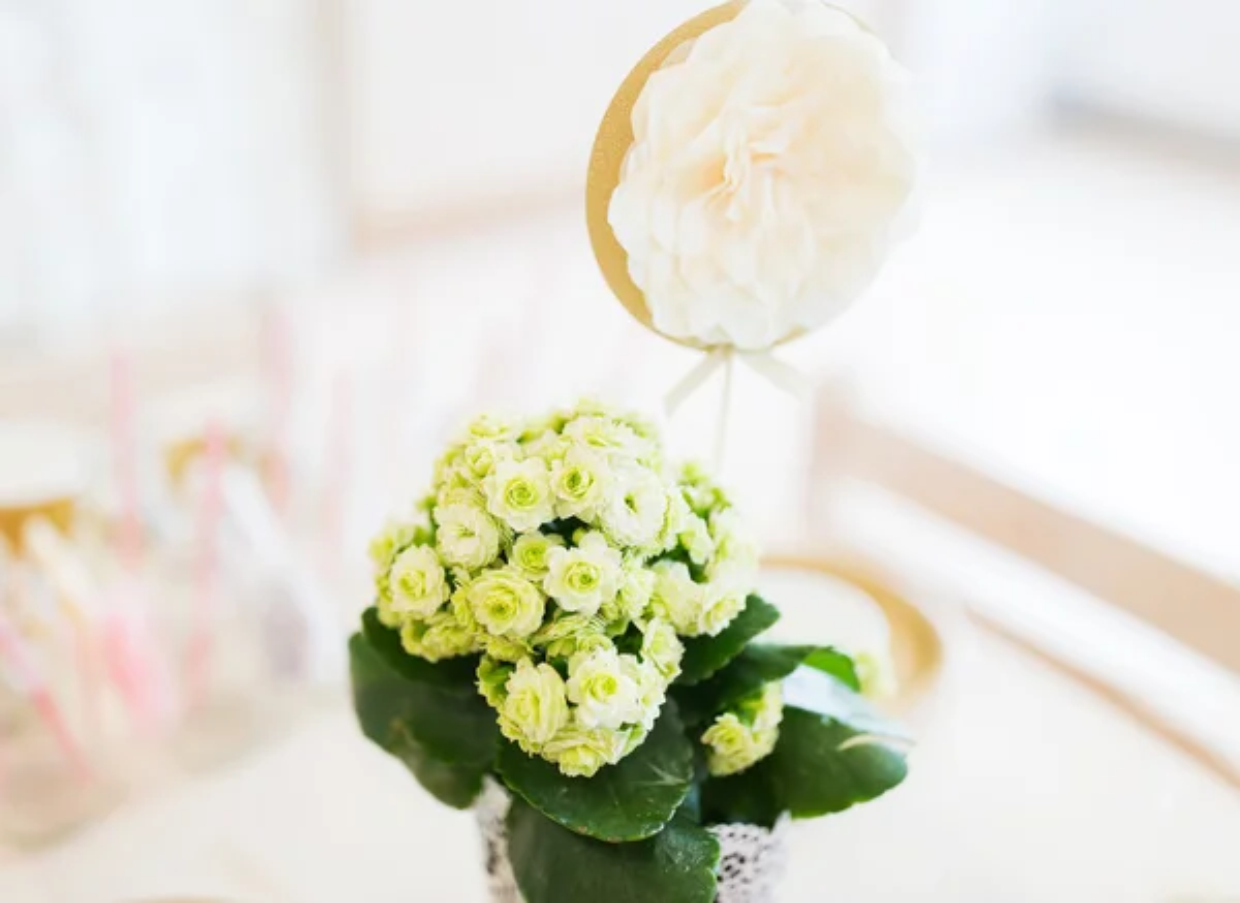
So how long's the round green leaf at pixel (807, 773)?
A) 4 cm B) 2 cm C) 8 cm D) 5 cm
C)
What depth would a depth sensor at the camera report for the pink striped straw at pixel (207, 563)?
A) 195 cm B) 113 cm C) 579 cm D) 336 cm
B)
how far between the pink striped straw at pixel (207, 563) and the green leaf at pixel (612, 788)
A) 66 cm B) 101 cm C) 153 cm D) 44 cm
D)
